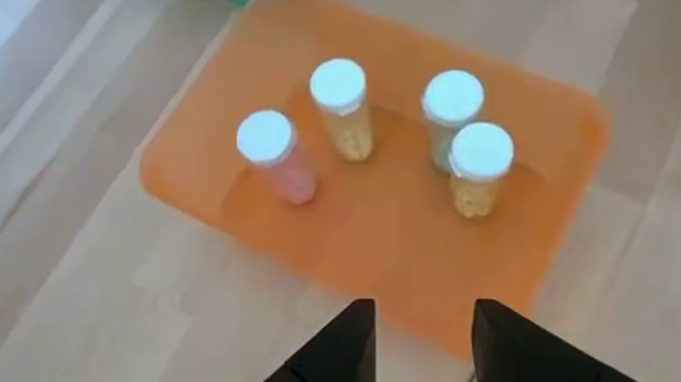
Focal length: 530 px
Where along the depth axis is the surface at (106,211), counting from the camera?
32.9 cm
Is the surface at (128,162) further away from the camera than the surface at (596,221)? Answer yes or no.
yes
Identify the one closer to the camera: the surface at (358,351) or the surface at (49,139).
the surface at (358,351)
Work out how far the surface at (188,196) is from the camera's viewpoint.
29.2 cm
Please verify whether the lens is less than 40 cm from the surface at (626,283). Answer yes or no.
yes
